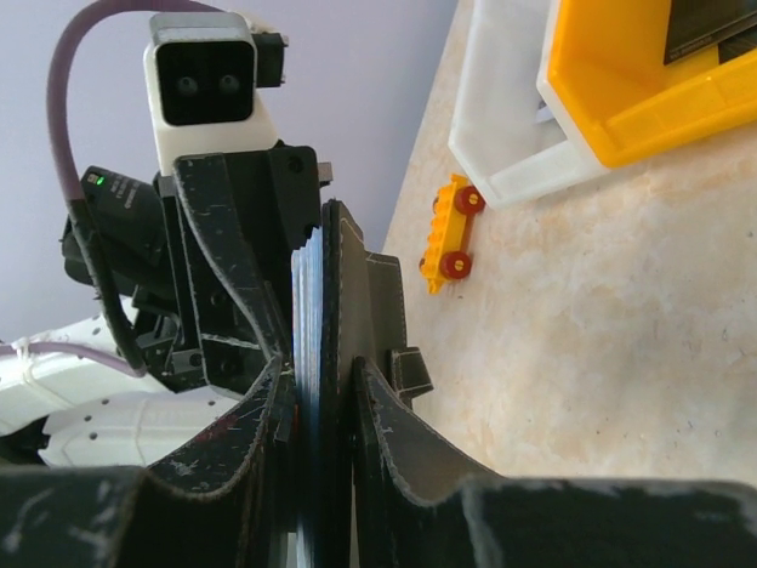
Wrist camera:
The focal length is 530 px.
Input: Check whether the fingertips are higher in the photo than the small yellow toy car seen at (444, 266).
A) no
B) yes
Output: A)
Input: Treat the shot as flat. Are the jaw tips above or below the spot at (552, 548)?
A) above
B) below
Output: A)
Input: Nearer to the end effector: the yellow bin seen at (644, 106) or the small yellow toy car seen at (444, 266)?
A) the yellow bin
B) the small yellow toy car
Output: A)
